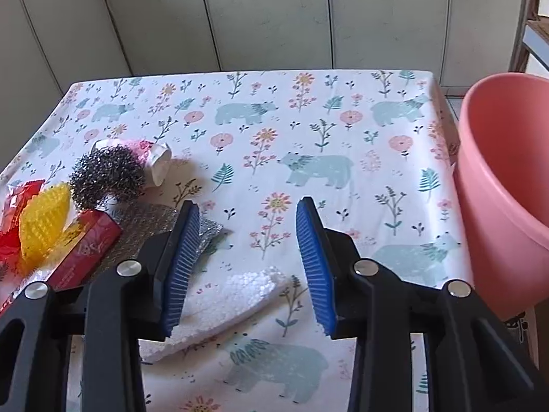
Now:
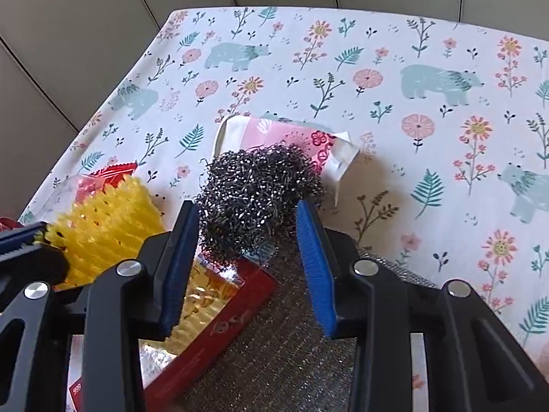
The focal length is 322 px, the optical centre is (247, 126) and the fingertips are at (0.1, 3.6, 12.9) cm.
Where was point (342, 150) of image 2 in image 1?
[156, 149]
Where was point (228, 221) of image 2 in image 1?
[81, 192]
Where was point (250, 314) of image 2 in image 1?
[105, 246]
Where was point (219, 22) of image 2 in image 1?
[103, 90]
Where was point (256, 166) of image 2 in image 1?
[98, 159]
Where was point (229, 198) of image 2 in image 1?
[82, 178]
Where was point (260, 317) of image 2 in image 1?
[115, 249]
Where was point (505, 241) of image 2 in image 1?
[280, 199]
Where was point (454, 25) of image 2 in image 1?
[261, 73]
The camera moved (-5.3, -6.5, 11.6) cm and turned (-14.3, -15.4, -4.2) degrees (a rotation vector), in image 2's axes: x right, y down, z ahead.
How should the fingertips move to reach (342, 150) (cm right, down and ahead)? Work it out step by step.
Same point in image 1: (156, 149)
Lens distortion: too large to triangulate
Estimated depth: about 16.5 cm
Right of the camera = (x - centre x) * depth / focal length = (342 - 247) * 16.5 / 322 = 4.9 cm
Down from the camera = (y - centre y) * depth / focal length = (150 - 126) * 16.5 / 322 = 1.2 cm
From the fingertips = (right, down, depth) - fingertips = (4.9, 1.2, 16.5) - (0.1, 3.6, 12.9) = (4.8, -2.4, 3.6) cm
Between the fingers? no
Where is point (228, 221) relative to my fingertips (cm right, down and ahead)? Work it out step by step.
Same point in image 1: (81, 192)
Lens distortion: large, but it has little effect on this depth
With the camera's turn undone = (81, 192) rotated by (14.3, 15.4, 4.2) degrees = (180, 100)
Disparity in y = 100 - 221 = -121 px
Pixels from centre = 100 - 126 = -26 px
Depth = (focal length * move down - pixels from centre * move ahead) / disparity = (322 * (-6.5) - (-26) * 11.6) / (-121) = (-2093 - (-301.6)) / (-121) = -1791.4 / (-121) = 14.8 cm
Right of the camera = (x - centre x) * depth / focal length = (228 - 247) * 14.8 / 322 = -0.9 cm
Down from the camera = (y - centre y) * depth / focal length = (221 - 126) * 14.8 / 322 = 4.4 cm
From the fingertips = (right, down, depth) - fingertips = (-0.9, 4.4, 14.8) - (0.1, 3.6, 12.9) = (-1.0, 0.8, 1.9) cm
Between the fingers? no
